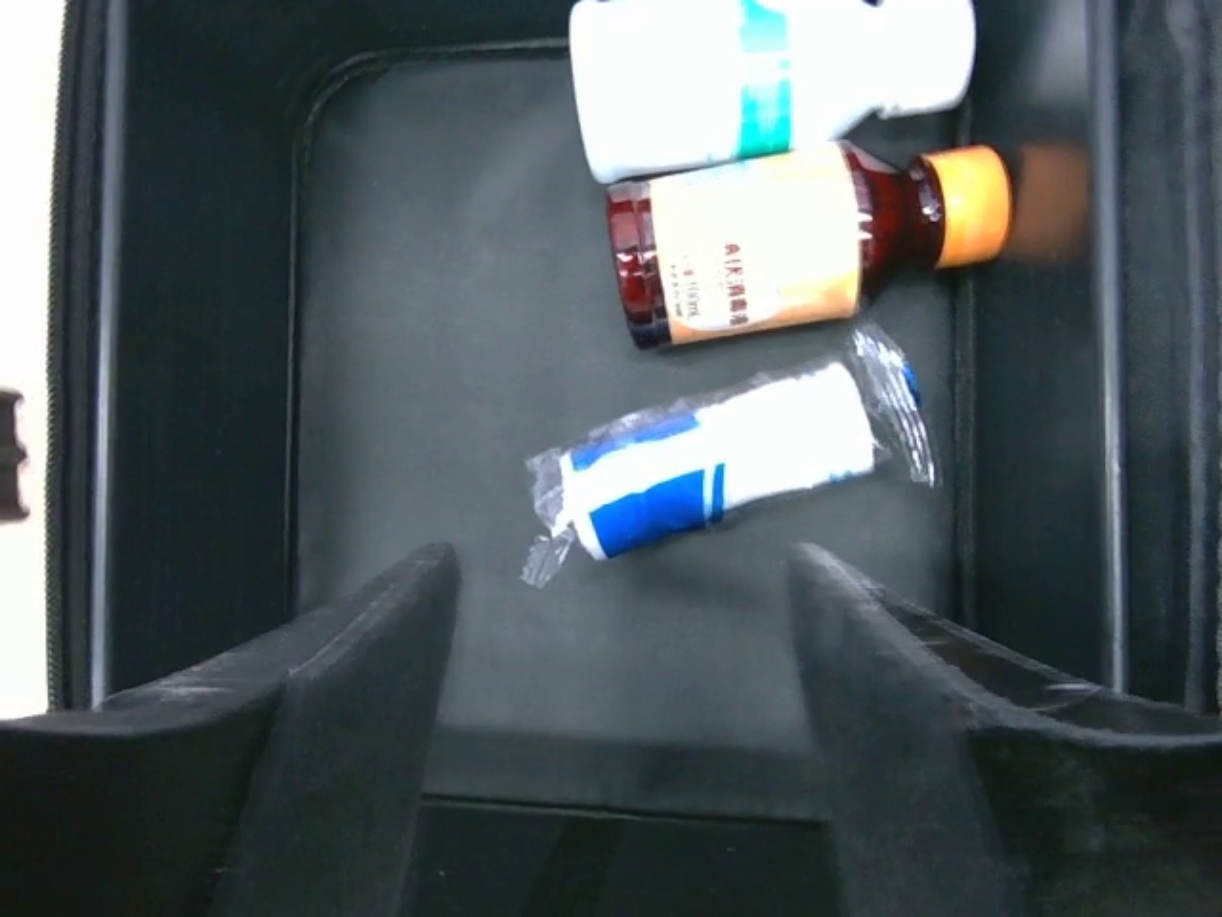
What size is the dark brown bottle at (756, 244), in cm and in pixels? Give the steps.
True span: about 9.8 cm
Opposite edges: (618, 268), (1011, 200)
Span in the image = sqrt((1011 - 618)^2 + (268 - 200)^2) = 399 px
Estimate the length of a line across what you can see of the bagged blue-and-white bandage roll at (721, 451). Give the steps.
True span: about 11.8 cm
Opposite edges: (535, 500), (918, 401)
Span in the image = sqrt((918 - 535)^2 + (500 - 401)^2) = 396 px
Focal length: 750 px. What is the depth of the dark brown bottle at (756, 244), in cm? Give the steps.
Depth = focal length * true span / span in the image = 750 * 9.8 / 399 = 18.4 cm
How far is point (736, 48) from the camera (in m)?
0.182
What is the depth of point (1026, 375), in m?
0.177
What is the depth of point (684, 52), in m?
0.184
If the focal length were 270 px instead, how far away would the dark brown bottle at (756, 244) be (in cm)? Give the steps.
Depth = focal length * true span / span in the image = 270 * 9.8 / 399 = 6.6 cm
